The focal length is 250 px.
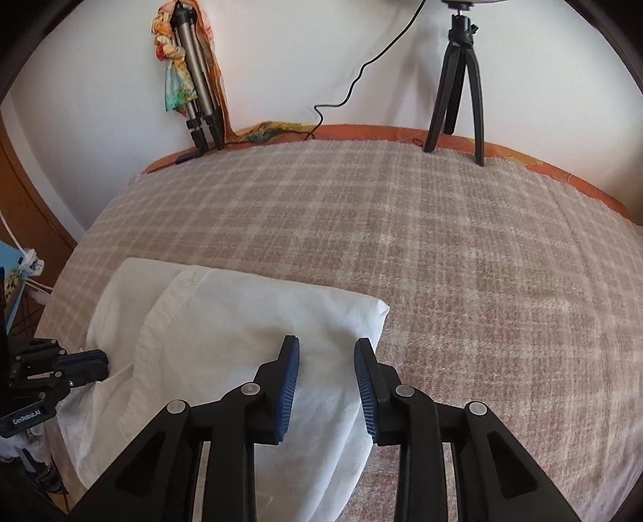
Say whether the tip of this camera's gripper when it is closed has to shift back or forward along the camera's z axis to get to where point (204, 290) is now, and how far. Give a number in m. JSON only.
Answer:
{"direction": "forward", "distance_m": 0.027}

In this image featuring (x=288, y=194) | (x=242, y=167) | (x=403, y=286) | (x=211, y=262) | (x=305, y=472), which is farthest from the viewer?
(x=242, y=167)

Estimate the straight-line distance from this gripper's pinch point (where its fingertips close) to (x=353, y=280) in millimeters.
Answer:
56

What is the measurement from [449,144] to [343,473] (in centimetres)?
38.3

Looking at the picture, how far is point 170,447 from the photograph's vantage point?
1.81 inches

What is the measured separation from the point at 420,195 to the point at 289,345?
0.185m

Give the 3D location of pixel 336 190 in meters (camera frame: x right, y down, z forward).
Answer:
(0.013, -0.087, 0.238)

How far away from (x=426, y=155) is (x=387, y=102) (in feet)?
0.426

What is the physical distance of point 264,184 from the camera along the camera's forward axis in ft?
0.883

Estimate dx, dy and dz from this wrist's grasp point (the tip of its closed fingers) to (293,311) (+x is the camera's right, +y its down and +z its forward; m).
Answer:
(-0.018, -0.017, 0.009)

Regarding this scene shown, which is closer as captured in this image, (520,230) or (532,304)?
(532,304)

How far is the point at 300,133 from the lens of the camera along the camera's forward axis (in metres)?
0.349

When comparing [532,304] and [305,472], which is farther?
[532,304]

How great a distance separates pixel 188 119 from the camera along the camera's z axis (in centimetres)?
34.3

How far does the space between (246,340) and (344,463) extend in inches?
3.27

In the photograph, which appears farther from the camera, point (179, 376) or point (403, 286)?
point (403, 286)

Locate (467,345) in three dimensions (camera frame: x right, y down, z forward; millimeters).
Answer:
(86, 41, 128)

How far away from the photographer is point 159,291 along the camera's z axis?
0.545ft

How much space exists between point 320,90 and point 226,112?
0.163 m

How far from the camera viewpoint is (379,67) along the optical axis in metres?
0.259

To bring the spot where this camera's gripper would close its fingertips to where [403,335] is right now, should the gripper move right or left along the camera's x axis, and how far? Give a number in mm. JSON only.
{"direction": "right", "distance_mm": 46}

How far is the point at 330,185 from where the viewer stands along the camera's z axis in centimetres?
24.5

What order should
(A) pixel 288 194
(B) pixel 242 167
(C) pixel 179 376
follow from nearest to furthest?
(C) pixel 179 376 < (A) pixel 288 194 < (B) pixel 242 167

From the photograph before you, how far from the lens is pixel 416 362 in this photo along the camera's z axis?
12.9cm

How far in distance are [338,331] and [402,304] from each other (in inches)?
1.96

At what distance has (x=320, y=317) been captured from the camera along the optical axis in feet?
0.438

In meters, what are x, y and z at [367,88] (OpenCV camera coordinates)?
(0.065, -0.285, 0.293)
